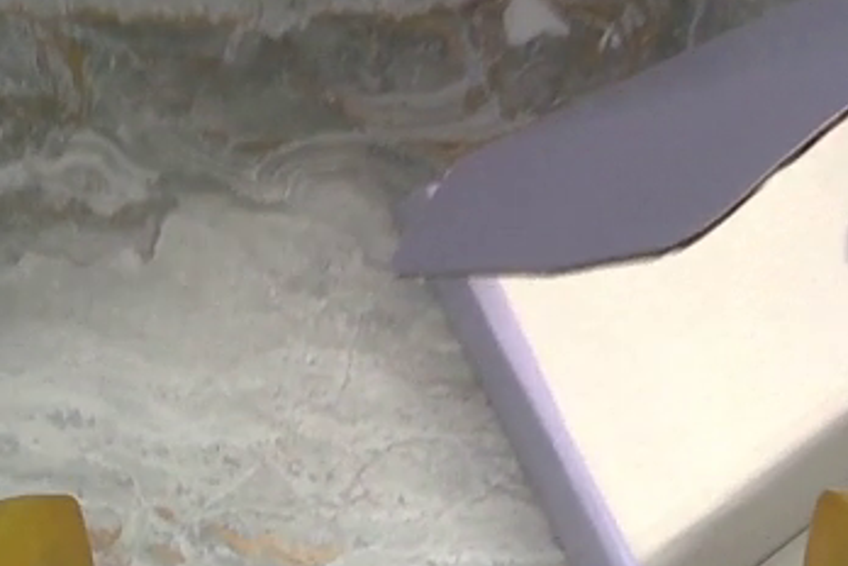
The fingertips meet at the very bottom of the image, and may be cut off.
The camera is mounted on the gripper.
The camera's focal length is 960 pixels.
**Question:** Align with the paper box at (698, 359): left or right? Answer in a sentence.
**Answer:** Compared with the jaws, the paper box at (698, 359) is off to the right.

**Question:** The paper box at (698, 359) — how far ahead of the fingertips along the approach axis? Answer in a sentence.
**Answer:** For the fingertips to be even with the paper box at (698, 359), the arm must advance 16.9 centimeters.

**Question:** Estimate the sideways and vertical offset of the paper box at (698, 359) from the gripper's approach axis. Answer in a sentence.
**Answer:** The in-plane displacement from the gripper axis to the paper box at (698, 359) amounts to 7.7 centimeters to the right and 9.8 centimeters down.

